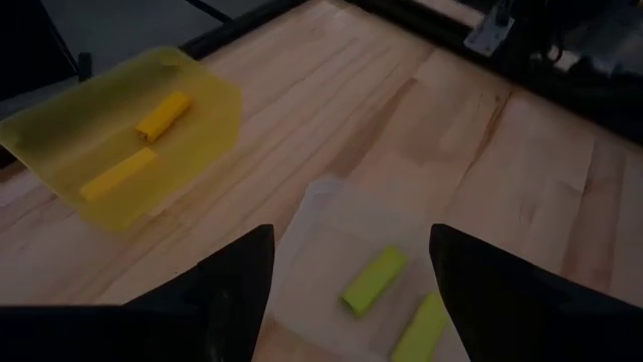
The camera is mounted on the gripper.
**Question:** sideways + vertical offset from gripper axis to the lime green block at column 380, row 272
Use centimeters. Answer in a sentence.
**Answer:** To line the gripper up with the lime green block at column 380, row 272 in its own frame, it should move 4.2 cm right and 12.6 cm down.

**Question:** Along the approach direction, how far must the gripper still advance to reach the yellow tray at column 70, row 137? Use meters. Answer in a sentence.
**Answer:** The fingertips would come level with the yellow tray at column 70, row 137 after a forward move of 0.233 m.

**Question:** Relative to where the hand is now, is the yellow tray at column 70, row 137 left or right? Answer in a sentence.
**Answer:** To grasp the yellow tray at column 70, row 137, the jaws have to slide left.

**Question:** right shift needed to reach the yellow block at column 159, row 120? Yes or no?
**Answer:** no

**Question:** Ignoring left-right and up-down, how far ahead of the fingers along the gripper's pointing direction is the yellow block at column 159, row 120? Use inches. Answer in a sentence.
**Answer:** Along the tool axis, the yellow block at column 159, row 120 sits beyond the tool tip by 10.8 in.

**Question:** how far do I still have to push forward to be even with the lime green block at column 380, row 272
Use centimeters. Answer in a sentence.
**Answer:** Counting only the direction the gripper points, the lime green block at column 380, row 272 is ahead of the jaw tips by 16.1 cm.

